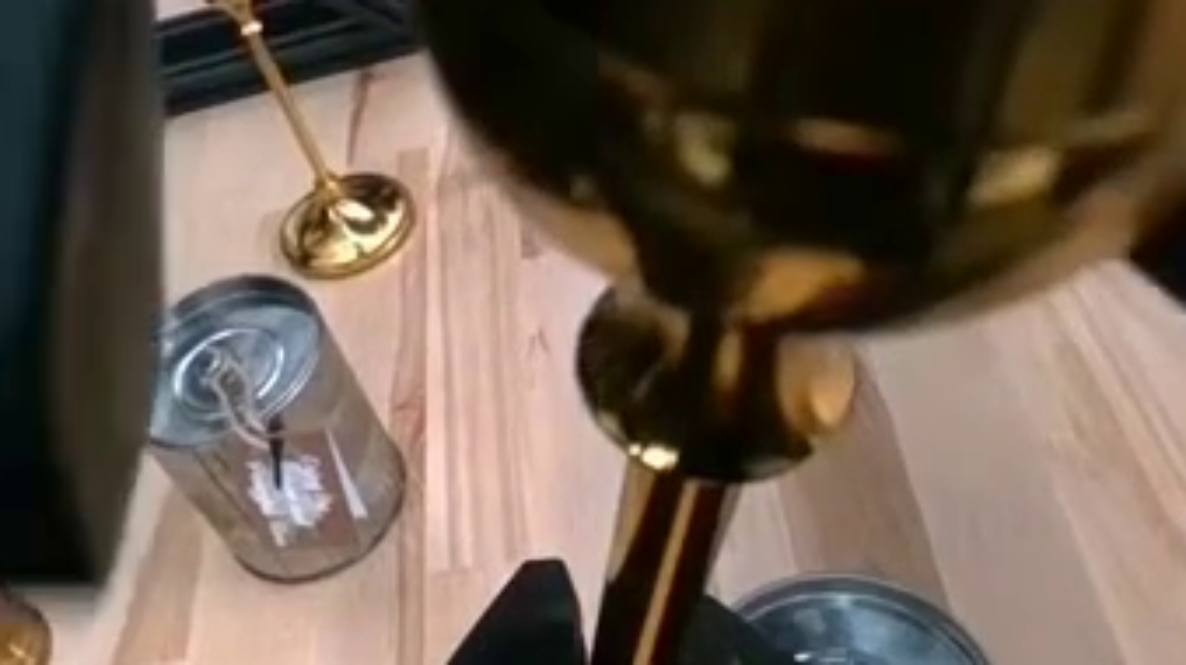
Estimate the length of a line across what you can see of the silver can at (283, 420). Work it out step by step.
Physical span ~ 7.0 cm
Edges: (177, 482), (356, 379)
Apparent span = sqrt((356 - 177)**2 + (482 - 379)**2) = 207 px
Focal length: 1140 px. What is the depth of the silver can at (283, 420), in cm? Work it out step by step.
Depth = focal length * physical span / apparent span = 1140 * 7.0 / 207 = 38.6 cm
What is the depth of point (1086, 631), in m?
0.35
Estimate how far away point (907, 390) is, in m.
0.41
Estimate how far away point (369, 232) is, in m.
0.54
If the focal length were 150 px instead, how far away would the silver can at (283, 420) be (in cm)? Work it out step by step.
Depth = focal length * physical span / apparent span = 150 * 7.0 / 207 = 5.1 cm
